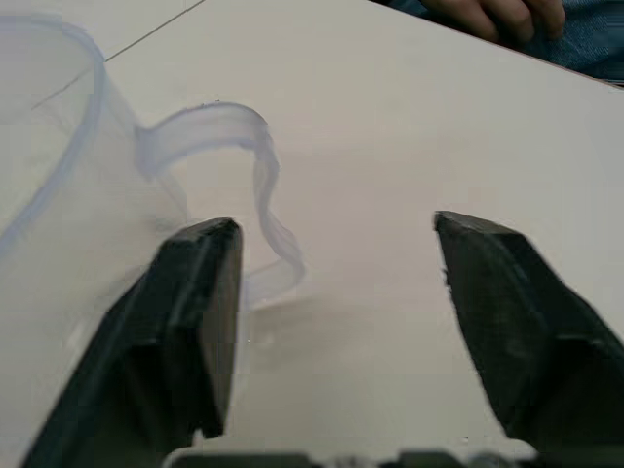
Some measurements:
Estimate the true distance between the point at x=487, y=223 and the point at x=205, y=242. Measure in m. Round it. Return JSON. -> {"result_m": 0.06}
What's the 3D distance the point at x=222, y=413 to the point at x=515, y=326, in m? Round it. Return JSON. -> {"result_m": 0.05}
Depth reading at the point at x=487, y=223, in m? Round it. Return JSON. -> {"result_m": 0.08}
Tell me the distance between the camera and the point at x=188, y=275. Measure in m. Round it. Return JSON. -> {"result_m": 0.06}
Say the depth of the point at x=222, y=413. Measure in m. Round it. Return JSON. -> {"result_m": 0.07}
